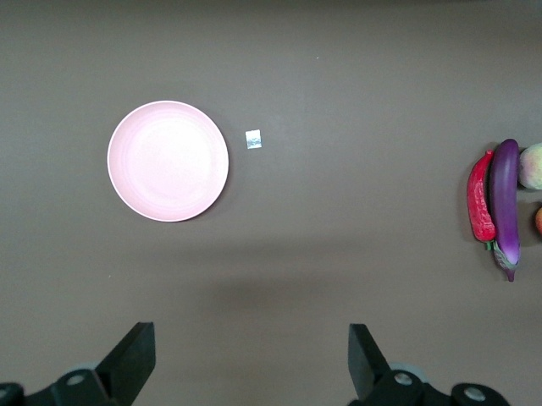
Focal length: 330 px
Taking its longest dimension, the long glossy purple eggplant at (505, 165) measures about 227 millimeters.
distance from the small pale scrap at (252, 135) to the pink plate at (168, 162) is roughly 151 millimeters
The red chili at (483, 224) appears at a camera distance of 563 millimeters.
